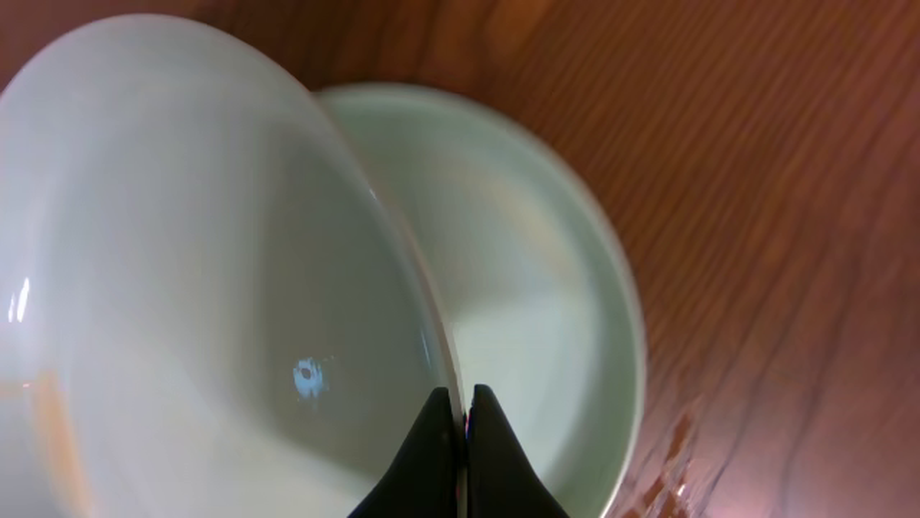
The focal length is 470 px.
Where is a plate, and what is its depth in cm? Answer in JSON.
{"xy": [525, 259], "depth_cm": 17.2}
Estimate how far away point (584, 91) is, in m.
0.18
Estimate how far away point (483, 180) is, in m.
0.18
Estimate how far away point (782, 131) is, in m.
0.16
